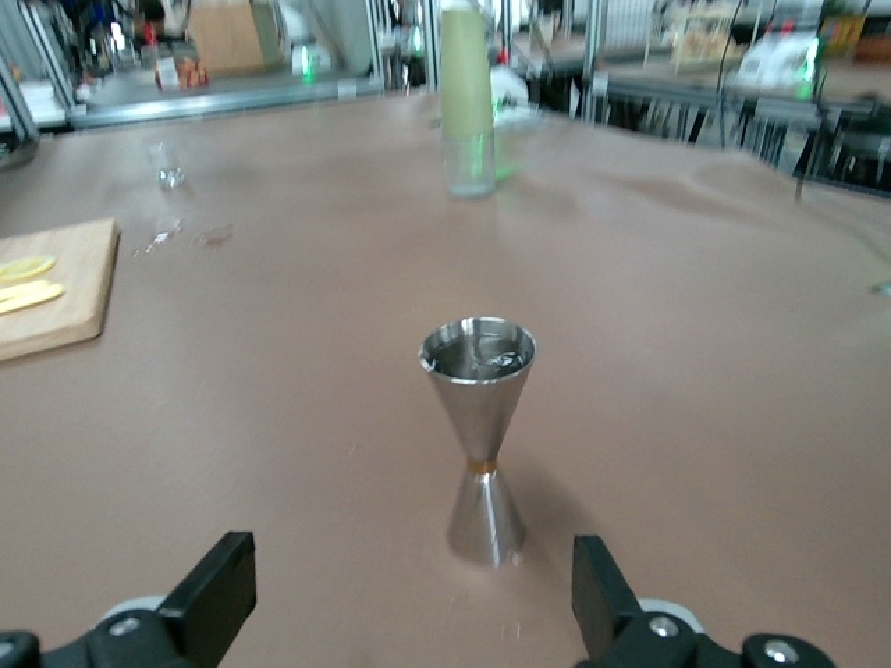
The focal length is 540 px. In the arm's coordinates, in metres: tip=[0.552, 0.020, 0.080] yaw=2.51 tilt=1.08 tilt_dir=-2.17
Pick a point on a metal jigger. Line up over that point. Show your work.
Metal jigger: at (475, 358)
Spot straight below the gripper: below the picture
Offset right in the picture ≈ 0.023 m
Offset up in the picture ≈ 0.084 m
Picture right, in the arm's axes = (cos(yaw), sin(yaw)) = (cos(2.51), sin(2.51)) = (-0.807, 0.590)
Picture up, in the arm's axes = (-sin(yaw), cos(yaw)) = (-0.590, -0.807)
Move = offset right × picture right + offset up × picture up = 0.023 × (-0.807, 0.590) + 0.084 × (-0.590, -0.807) = (-0.068, -0.054) m
Target = tip + move = (0.552, 0.020) + (-0.068, -0.054) = (0.484, -0.034) m
Length of the move = √((-0.068)² + (-0.054)²) = 0.087 m
Lined up to begin with (within 0.02 m)? 0.087 ≥ 0.02, so no
